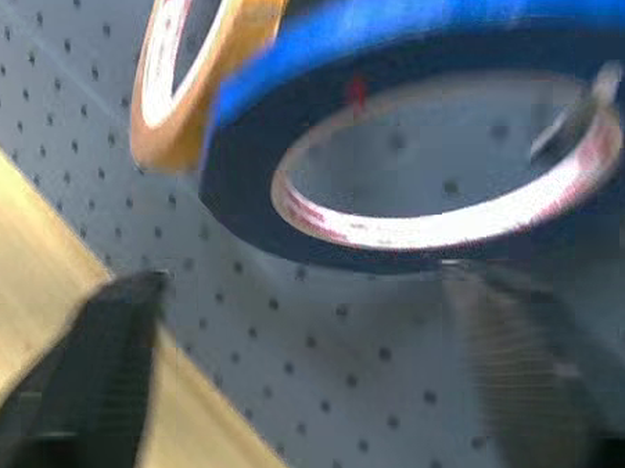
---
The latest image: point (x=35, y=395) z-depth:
6.5 centimeters
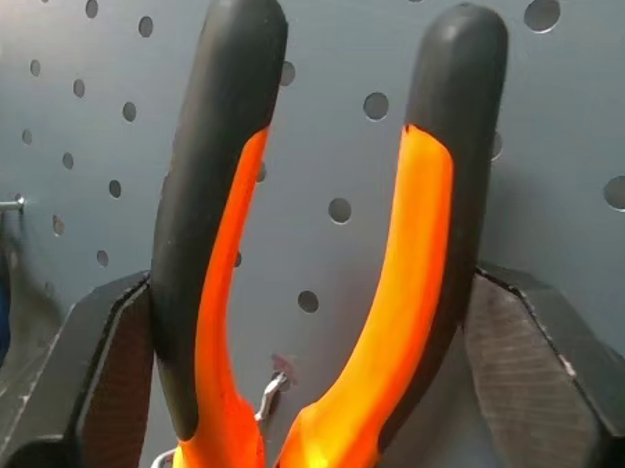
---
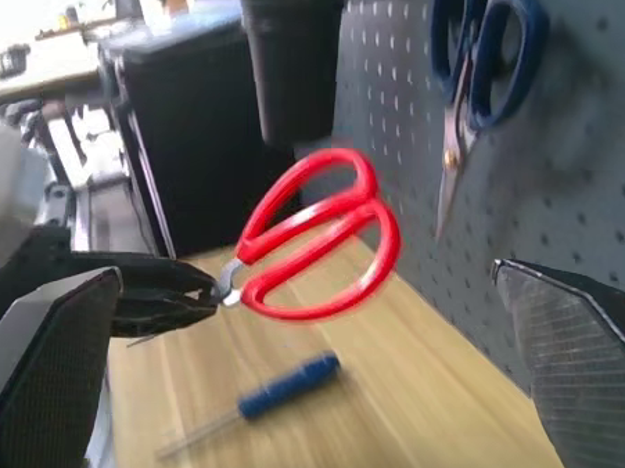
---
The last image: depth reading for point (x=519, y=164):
32.8 centimeters
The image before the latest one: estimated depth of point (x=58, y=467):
5.9 centimeters
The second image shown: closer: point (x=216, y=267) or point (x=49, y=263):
point (x=216, y=267)
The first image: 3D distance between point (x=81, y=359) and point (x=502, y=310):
6.1 centimeters
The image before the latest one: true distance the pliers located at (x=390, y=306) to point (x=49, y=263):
14.0 centimeters
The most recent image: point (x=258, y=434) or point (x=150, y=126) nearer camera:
point (x=258, y=434)
